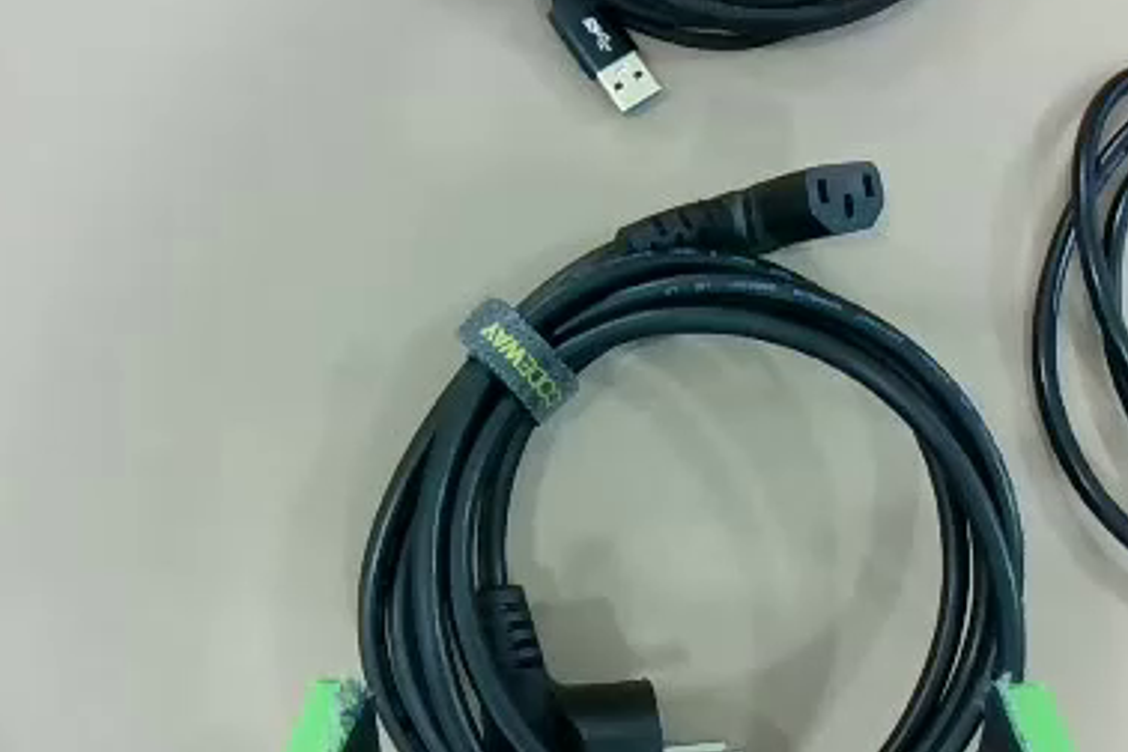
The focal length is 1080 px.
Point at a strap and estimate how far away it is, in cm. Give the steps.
Location: (508, 362)
Edges: (472, 312), (562, 403)
Size in pixels = sqrt((562 - 472)^2 + (403 - 312)^2) = 128 px
Physical size ≈ 2.8 cm
Distance from the camera = focal length * physical size / size in pixels = 1080 * 2.8 / 128 = 23.6 cm
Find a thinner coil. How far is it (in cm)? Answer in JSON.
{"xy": [1075, 305], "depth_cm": 28.5}
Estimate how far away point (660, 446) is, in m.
0.260
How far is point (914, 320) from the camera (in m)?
0.276
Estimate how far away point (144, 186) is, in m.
0.245
